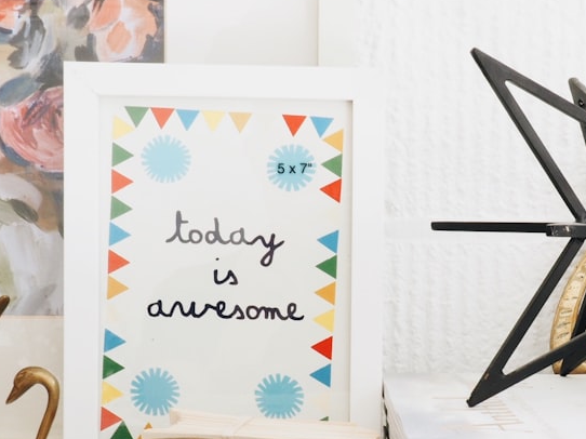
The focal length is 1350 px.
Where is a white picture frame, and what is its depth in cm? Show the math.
Location: (257, 218)
Edge pixels: (134, 436), (283, 66)
Span in pixels = sqrt((283 - 134)^2 + (436 - 66)^2) = 399 px
Real span ≈ 18.9 cm
Depth = focal length * real span / span in pixels = 1350 * 18.9 / 399 = 63.9 cm
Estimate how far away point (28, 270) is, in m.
0.66
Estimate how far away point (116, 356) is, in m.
0.63
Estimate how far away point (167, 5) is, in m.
0.66
